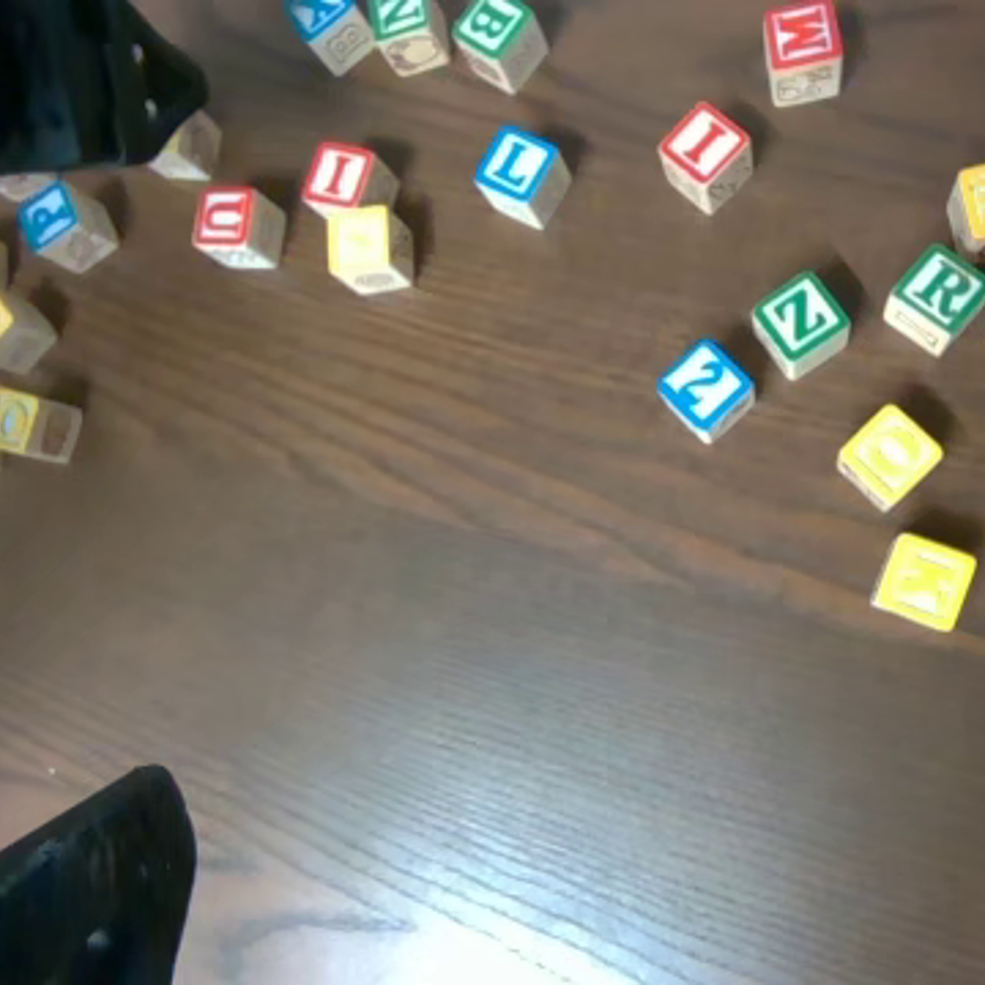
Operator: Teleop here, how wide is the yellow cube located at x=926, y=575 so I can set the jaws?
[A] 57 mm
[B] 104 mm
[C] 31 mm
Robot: C
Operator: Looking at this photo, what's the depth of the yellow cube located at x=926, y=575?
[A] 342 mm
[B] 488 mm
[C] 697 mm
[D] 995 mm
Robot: A
